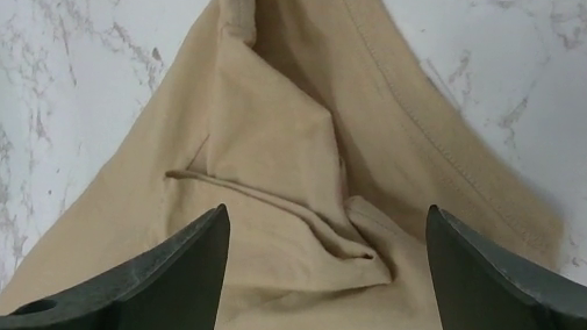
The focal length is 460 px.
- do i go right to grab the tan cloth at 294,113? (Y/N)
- N
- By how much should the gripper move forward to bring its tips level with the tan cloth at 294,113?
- About 10.5 centimetres, forward only.
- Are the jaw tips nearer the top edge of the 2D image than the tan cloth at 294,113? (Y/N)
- N.
